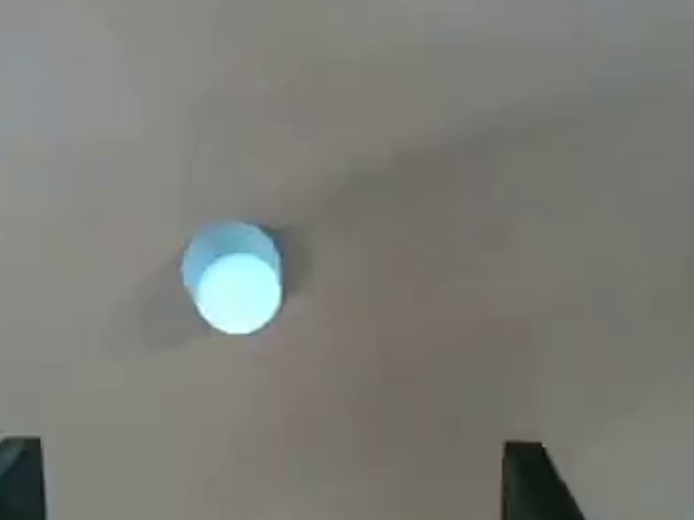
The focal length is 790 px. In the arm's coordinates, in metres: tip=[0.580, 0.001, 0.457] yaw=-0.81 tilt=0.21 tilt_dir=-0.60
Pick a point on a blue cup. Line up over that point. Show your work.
Blue cup: pixel (233, 278)
Going straight down, the gripper lands at: (198, 216)
Error right in the picture ≈ 0.021 m
Error up in the picture ≈ -0.035 m
Picture right, in the arm's axes = (cos(yaw), sin(yaw)) = (cos(-0.81), sin(-0.81)) = (0.689, -0.724)
Picture up, in the arm's axes = (-sin(yaw), cos(yaw)) = (0.724, 0.689)
Move = error right × picture right + error up × picture up = 0.021 × (0.689, -0.724) + (-0.035) × (0.724, 0.689) = (-0.011, -0.039) m
Target = tip + move = (0.580, 0.001) + (-0.011, -0.039) = (0.569, -0.038) m
Distance to move = √((-0.011)² + (-0.039)²) = 0.041 m
Lined up before moving (within 0.02 m)? 0.041 ≥ 0.02, so no
